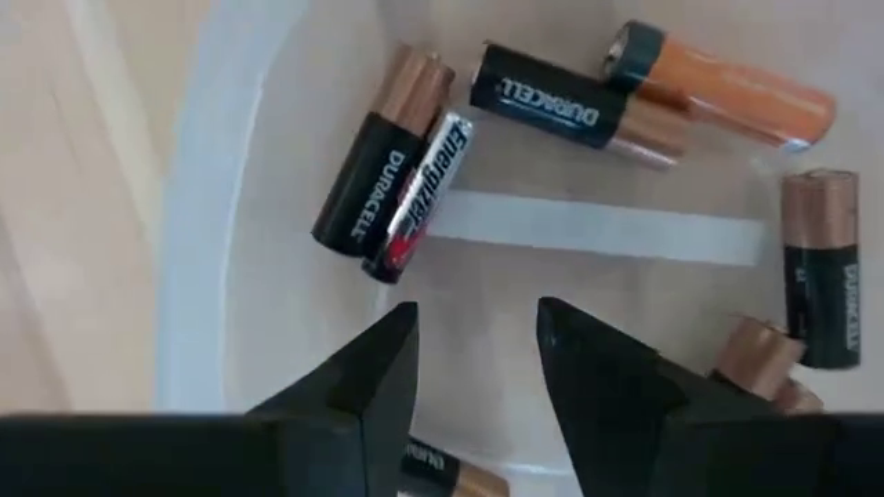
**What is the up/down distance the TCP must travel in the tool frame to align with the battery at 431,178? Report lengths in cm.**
up: 3.4 centimetres

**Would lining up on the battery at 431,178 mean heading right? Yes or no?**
no

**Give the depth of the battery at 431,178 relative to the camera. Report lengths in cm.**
10.5 centimetres

